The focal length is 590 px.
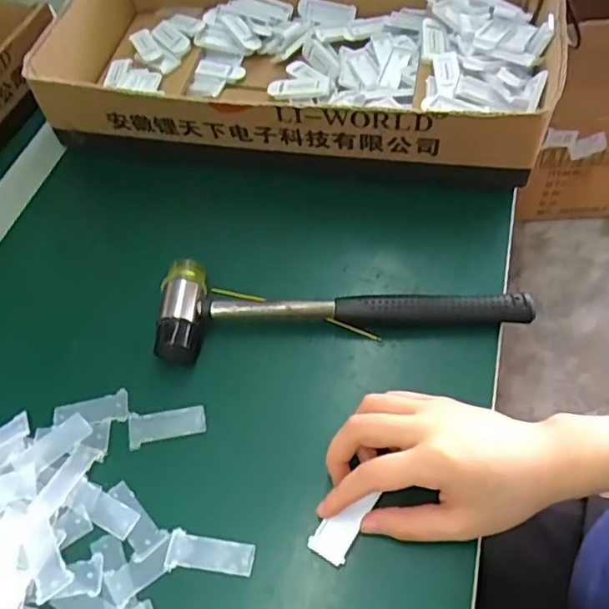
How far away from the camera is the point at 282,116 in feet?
1.462

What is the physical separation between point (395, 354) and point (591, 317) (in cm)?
105.3

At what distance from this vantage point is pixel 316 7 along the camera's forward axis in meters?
0.586

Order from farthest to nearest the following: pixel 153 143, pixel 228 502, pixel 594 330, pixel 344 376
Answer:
pixel 594 330, pixel 153 143, pixel 344 376, pixel 228 502

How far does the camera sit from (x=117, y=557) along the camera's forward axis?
33.2cm

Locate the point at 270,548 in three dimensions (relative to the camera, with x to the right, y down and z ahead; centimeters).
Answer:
(-1.9, 13.7, 33.2)

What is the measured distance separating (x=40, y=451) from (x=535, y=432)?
0.974ft

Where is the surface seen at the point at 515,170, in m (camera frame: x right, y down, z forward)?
(0.162, -0.103, 0.452)

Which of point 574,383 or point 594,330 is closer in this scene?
point 574,383

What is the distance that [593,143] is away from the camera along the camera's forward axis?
1.243m

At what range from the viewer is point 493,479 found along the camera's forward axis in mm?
307

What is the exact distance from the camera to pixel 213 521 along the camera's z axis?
1.121 ft

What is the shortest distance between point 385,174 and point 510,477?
0.266m

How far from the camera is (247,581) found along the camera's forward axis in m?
0.322

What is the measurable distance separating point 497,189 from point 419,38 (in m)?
0.182

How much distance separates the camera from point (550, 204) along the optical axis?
1398 mm

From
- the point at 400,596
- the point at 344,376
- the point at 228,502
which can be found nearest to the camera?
the point at 400,596

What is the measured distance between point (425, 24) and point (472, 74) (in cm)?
10.3

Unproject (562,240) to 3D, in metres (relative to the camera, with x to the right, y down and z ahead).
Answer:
(0.615, -0.152, 1.406)

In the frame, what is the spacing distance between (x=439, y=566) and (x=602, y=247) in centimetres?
127.3

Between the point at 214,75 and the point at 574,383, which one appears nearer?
the point at 214,75

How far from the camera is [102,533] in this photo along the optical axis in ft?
1.109
